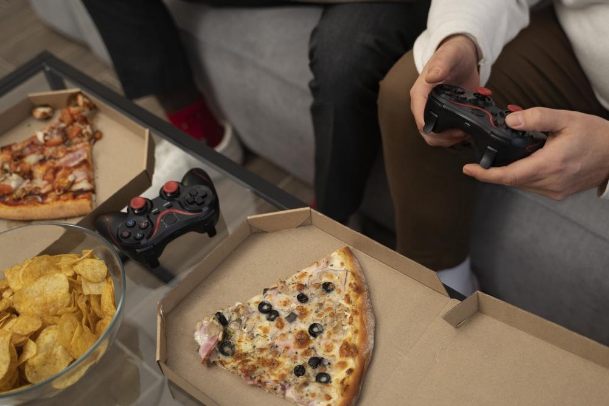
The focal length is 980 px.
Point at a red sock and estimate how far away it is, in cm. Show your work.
Position in the image: (198, 122)
Edges: (177, 110), (222, 137)
Apparent size = sqrt((222 - 177)^2 + (137 - 110)^2) = 52 px
Real size ≈ 9.6 cm
Depth = focal length * real size / apparent size = 980 * 9.6 / 52 = 180.9 cm
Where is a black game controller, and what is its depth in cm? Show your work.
Position in the image: (480, 123)
Edges: (429, 95), (534, 151)
Apparent size = sqrt((534 - 429)^2 + (151 - 95)^2) = 119 px
Real size ≈ 13.4 cm
Depth = focal length * real size / apparent size = 980 * 13.4 / 119 = 110.4 cm
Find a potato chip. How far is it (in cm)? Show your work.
Position in the image: (43, 295)
Edges: (14, 307), (68, 285)
Apparent size = sqrt((68 - 14)^2 + (307 - 285)^2) = 58 px
Real size ≈ 6.3 cm
Depth = focal length * real size / apparent size = 980 * 6.3 / 58 = 106.4 cm
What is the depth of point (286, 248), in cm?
114.9
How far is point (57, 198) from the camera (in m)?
1.243
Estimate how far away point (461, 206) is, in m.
1.360
